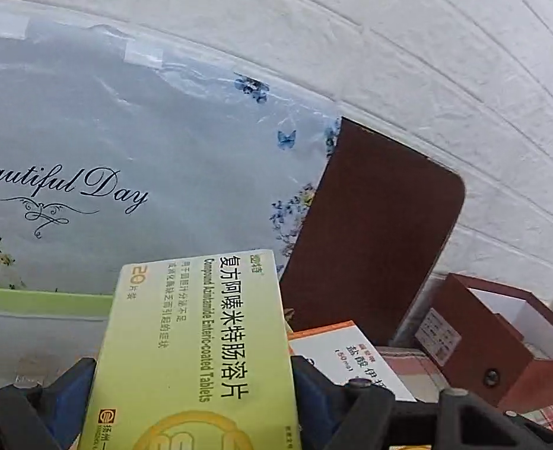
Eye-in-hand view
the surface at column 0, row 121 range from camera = 28cm.
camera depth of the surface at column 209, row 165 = 36cm.
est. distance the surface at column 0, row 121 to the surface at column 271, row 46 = 23cm.
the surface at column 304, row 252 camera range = 44cm.
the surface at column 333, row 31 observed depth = 37cm.
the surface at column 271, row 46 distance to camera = 36cm.
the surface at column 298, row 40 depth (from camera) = 37cm.
